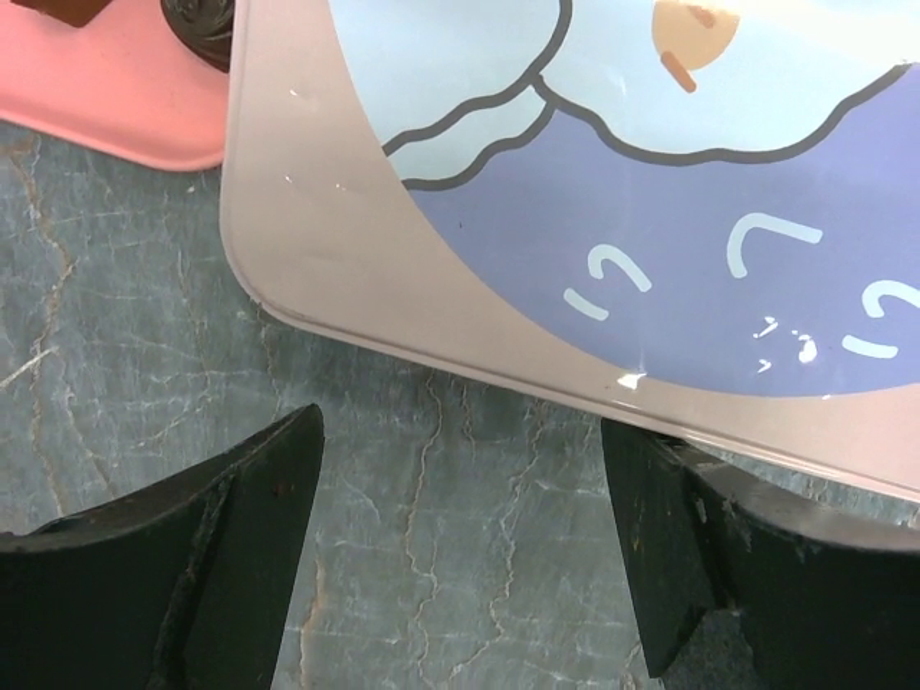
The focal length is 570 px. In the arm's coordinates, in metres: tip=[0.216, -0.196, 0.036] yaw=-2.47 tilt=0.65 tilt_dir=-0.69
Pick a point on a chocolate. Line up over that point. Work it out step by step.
Chocolate: at (199, 22)
Where the gripper would land: (475, 386)
Error right in the image ≈ -0.065 m
Error up in the image ≈ 0.099 m
Image right, in the arm's axes = (cos(yaw), sin(yaw)) = (cos(-2.47), sin(-2.47)) = (-0.783, -0.622)
Image up, in the arm's axes = (-sin(yaw), cos(yaw)) = (0.622, -0.783)
Move = error right * image right + error up * image up = -0.065 * (-0.783, -0.622) + 0.099 * (0.622, -0.783) = (0.112, -0.037) m
New position = tip + move = (0.216, -0.196) + (0.112, -0.037) = (0.328, -0.233) m
Length of the move = sqrt(0.112^2 + (-0.037)^2) = 0.118 m
Already lined up (within 0.02 m)? 0.118 >= 0.02, so no
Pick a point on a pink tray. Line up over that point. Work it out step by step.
Pink tray: at (112, 85)
Where the gripper would land: (475, 386)
Error right in the image ≈ -0.101 m
Error up in the image ≈ 0.088 m
Image right, in the arm's axes = (cos(yaw), sin(yaw)) = (cos(-2.47), sin(-2.47)) = (-0.783, -0.622)
Image up, in the arm's axes = (-sin(yaw), cos(yaw)) = (0.622, -0.783)
Move = error right * image right + error up * image up = -0.101 * (-0.783, -0.622) + 0.088 * (0.622, -0.783) = (0.134, -0.006) m
New position = tip + move = (0.216, -0.196) + (0.134, -0.006) = (0.350, -0.202) m
Length of the move = sqrt(0.134^2 + (-0.006)^2) = 0.134 m
Already lined up (within 0.02 m)? 0.134 >= 0.02, so no
